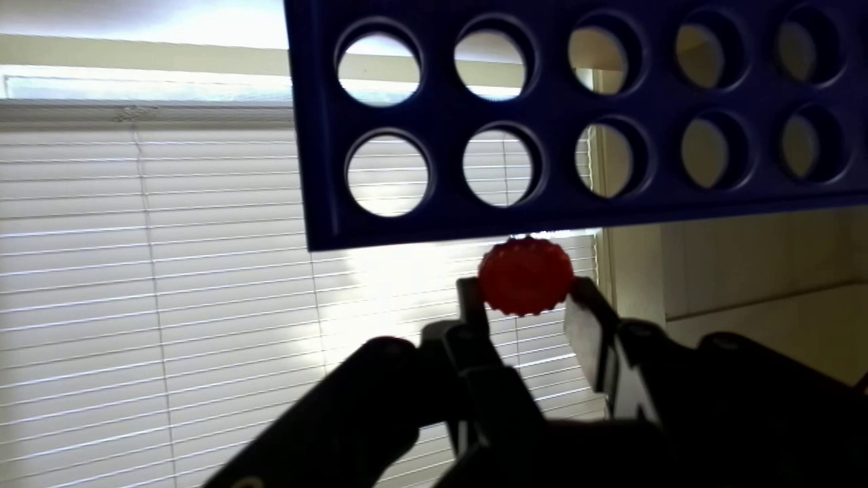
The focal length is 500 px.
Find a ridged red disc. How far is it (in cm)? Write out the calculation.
Position in the image: (525, 276)
Endpoints: (479, 285), (571, 267)
Apparent size = √((571 − 479)² + (285 − 267)²) = 94 px
True size ≈ 3.0 cm
Depth = focal length × true size ÷ apparent size = 500 × 3.0 ÷ 94 = 16.0 cm
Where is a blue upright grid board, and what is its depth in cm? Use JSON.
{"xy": [434, 234], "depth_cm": 15.4}
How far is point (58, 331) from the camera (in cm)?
59.5
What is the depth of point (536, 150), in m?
0.160
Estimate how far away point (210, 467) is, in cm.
66.0
